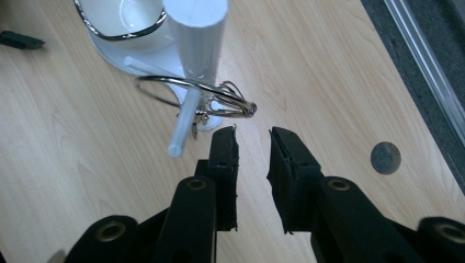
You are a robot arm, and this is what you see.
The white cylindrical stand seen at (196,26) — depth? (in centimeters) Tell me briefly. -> Approximately 7.1 cm.
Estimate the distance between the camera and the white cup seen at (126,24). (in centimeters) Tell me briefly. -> Roughly 30.3 cm from the viewpoint.
